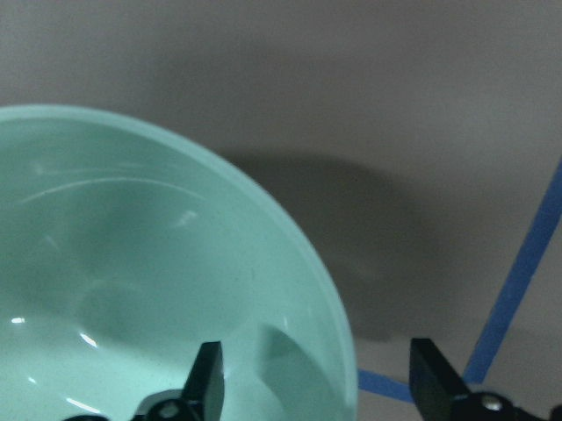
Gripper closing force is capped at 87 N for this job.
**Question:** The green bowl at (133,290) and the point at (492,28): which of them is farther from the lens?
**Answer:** The green bowl at (133,290).

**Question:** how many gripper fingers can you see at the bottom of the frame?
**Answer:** Two black gripper fingers are visible.

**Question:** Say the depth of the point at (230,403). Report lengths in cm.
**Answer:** Approx. 17.8 centimeters.

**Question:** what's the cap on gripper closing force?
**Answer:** 87 N

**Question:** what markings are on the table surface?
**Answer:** There are straight blue lines, like strips of tape, on the plain grey surface.

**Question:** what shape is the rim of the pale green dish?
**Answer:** round, curved rim

